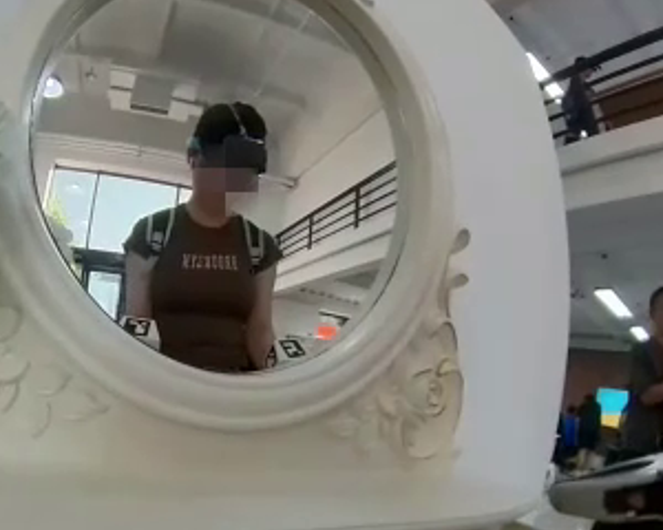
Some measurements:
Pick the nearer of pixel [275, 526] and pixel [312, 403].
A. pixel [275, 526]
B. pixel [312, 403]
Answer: A
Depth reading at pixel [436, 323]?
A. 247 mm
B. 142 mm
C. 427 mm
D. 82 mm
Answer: C
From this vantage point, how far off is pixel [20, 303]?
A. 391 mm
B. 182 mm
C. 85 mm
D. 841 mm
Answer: B
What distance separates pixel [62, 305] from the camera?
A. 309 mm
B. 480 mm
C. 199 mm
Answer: C
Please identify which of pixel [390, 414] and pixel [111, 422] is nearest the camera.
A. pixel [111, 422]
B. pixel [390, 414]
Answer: A
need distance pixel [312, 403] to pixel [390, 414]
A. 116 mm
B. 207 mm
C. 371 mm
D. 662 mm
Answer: A
